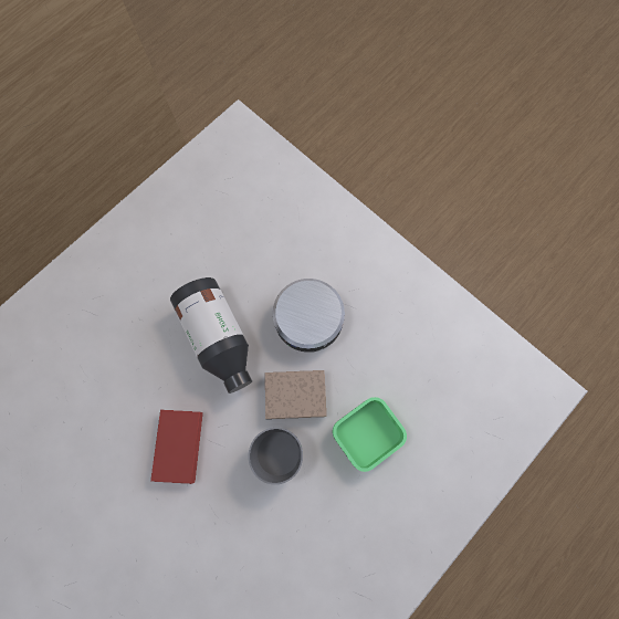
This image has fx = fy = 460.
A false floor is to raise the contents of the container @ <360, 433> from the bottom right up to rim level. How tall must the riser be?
2 cm.
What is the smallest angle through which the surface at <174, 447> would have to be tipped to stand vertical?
90°.
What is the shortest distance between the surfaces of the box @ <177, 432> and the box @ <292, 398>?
8 cm.
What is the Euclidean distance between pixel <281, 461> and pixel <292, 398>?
7 cm.
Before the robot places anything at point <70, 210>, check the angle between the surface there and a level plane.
90°.
